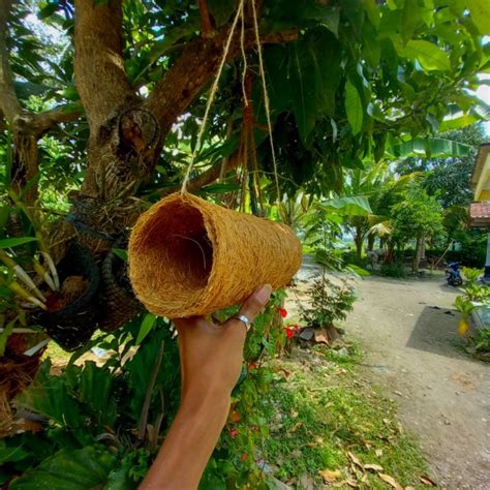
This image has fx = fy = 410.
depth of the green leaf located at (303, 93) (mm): 783
